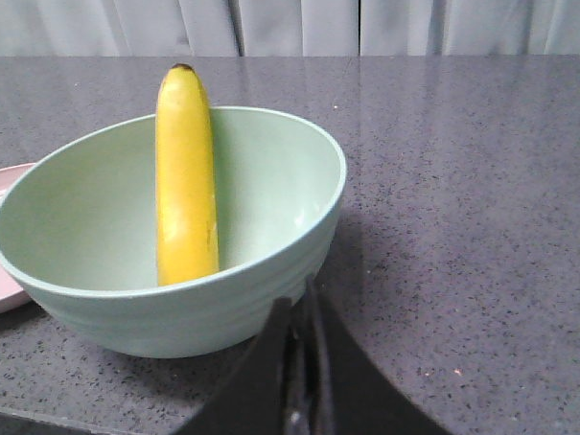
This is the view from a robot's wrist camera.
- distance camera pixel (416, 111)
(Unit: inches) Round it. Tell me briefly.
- 22 inches.
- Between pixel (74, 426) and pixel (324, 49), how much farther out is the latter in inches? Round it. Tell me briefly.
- By about 19 inches.
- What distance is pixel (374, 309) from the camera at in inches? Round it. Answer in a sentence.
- I'd say 12 inches.
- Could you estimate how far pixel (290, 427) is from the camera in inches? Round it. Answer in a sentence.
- It's 3 inches away.
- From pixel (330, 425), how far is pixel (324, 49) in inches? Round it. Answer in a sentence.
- It's about 29 inches.
